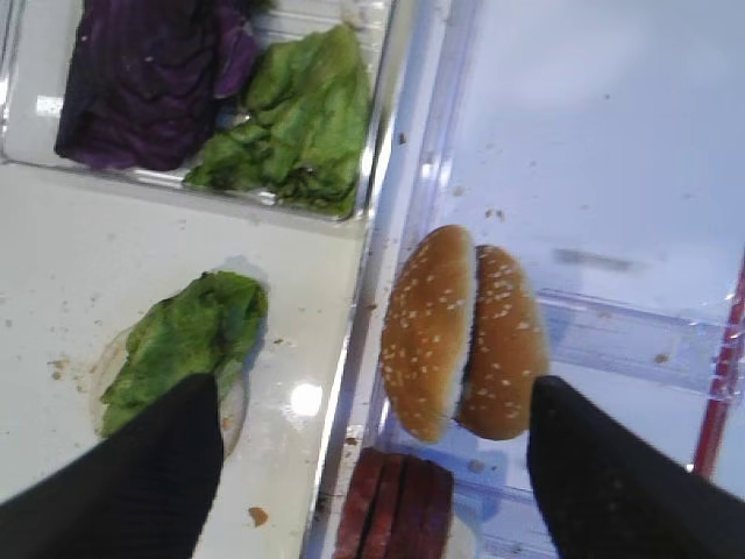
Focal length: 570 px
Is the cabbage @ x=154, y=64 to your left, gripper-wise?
Yes

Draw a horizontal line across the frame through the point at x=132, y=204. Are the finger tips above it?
No.

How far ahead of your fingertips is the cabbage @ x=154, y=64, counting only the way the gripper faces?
20.1 cm or so.

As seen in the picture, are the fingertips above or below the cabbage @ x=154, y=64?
In the picture, the fingertips are below the cabbage @ x=154, y=64.

